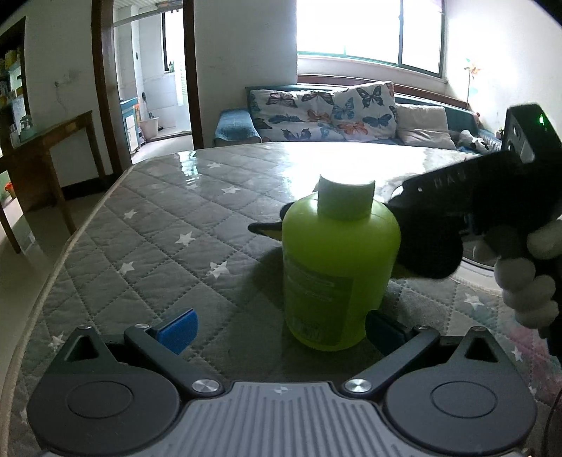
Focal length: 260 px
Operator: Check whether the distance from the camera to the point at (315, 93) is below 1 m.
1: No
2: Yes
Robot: 1
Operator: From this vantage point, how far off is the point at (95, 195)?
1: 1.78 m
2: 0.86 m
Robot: 1
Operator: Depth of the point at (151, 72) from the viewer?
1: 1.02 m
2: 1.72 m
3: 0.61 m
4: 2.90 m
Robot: 4
